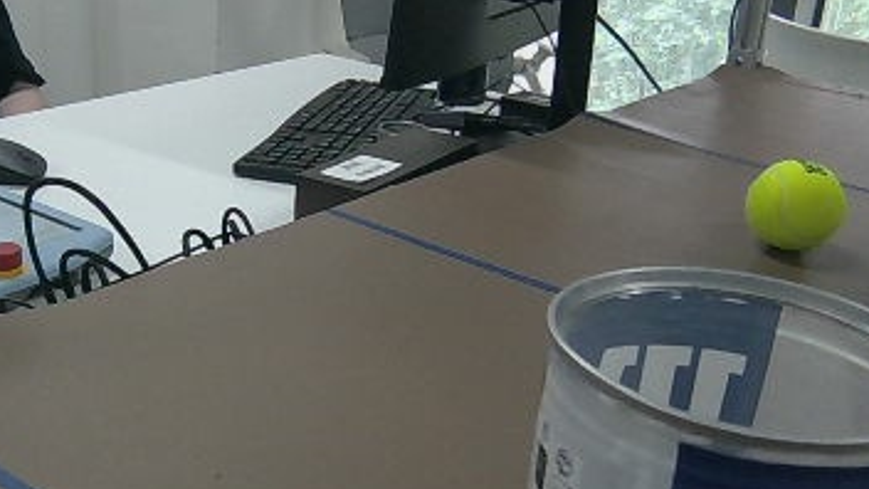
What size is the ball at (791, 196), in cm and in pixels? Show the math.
Physical span: about 6.7 cm
Edges: (775, 163), (816, 245)
Apparent span = sqrt((816 - 775)^2 + (245 - 163)^2) = 92 px
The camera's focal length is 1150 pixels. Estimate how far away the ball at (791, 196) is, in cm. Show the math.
Distance from the camera = focal length * physical span / apparent span = 1150 * 6.7 / 92 = 83.8 cm
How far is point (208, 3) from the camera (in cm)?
241.0
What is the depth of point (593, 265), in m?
0.822
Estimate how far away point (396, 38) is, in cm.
109.3
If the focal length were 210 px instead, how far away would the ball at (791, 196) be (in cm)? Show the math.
Distance from the camera = focal length * physical span / apparent span = 210 * 6.7 / 92 = 15.3 cm
